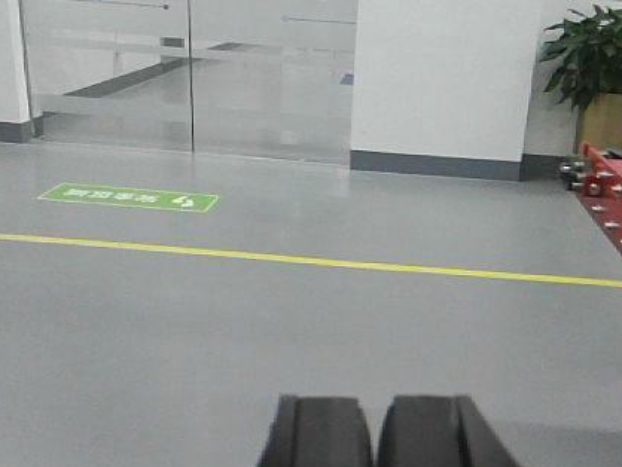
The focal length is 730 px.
Compare point (292, 324) with the potted plant at (606, 66): which one is closer to the camera? -> Point (292, 324).
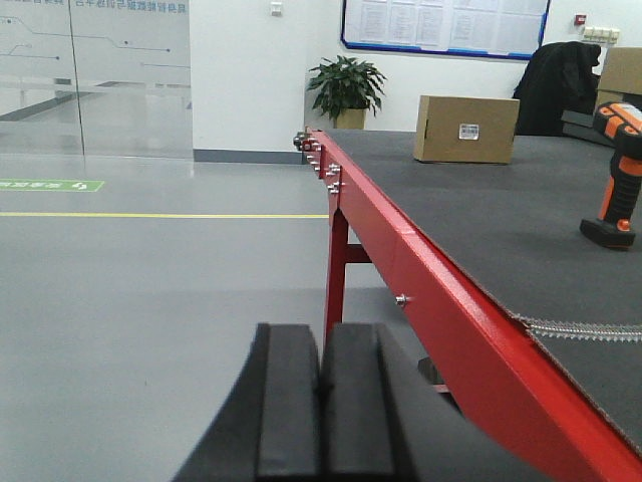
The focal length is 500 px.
Compare the plain brown cardboard box at (465, 129) with the orange-and-black pistol-shaped scanner gun at (619, 176): which one is closer to the camera? -> The orange-and-black pistol-shaped scanner gun.
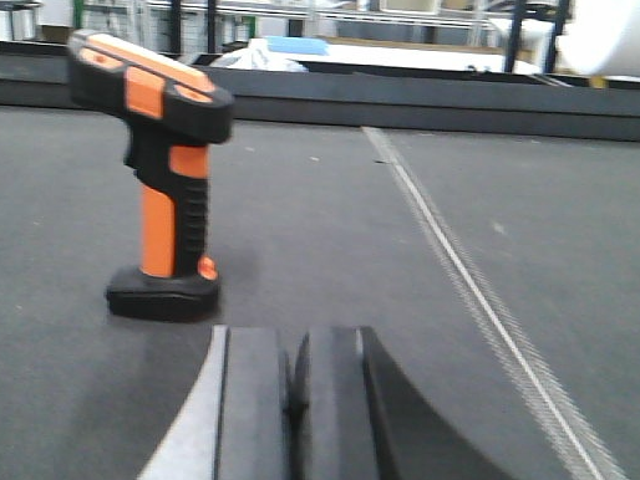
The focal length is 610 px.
Compare the scanner gun at (155, 175) with point (25, 228): which one is closer to the camera? -> The scanner gun at (155, 175).
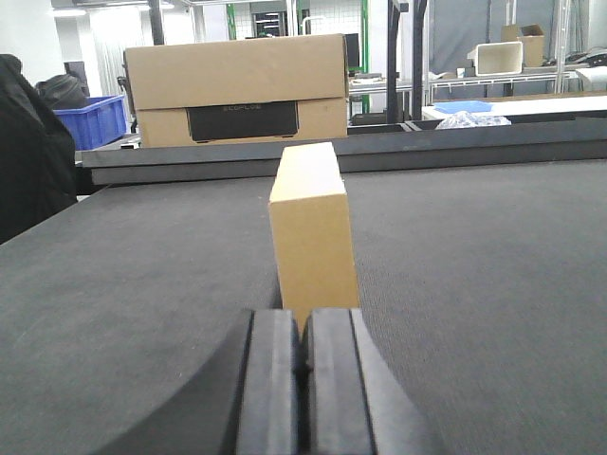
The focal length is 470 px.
Compare the black panel at (243, 120) with the package at (313, 228): which one is closer to the camera? -> The package.
